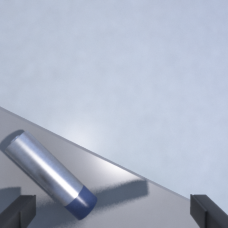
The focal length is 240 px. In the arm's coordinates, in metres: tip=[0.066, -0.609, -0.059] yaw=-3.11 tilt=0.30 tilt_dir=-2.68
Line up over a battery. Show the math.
Battery: pixel (52, 175)
Where the gripper would land: (100, 191)
Offset right in the image ~ -0.034 m
Offset up in the image ~ 0.015 m
Image right, in the arm's axes = (cos(yaw), sin(yaw)) = (cos(-3.11), sin(-3.11)) = (-1.000, -0.032)
Image up, in the arm's axes = (-sin(yaw), cos(yaw)) = (0.032, -1.000)
Move = offset right * image right + offset up * image up = -0.034 * (-1.000, -0.032) + 0.015 * (0.032, -1.000) = (0.034, -0.014) m
Goal = tip + move = (0.066, -0.609) + (0.034, -0.014) = (0.100, -0.623) m
Distance to move = sqrt(0.034**2 + (-0.014)**2) = 0.037 m
Already lined up (within 0.02 m)? 0.037 >= 0.02, so no
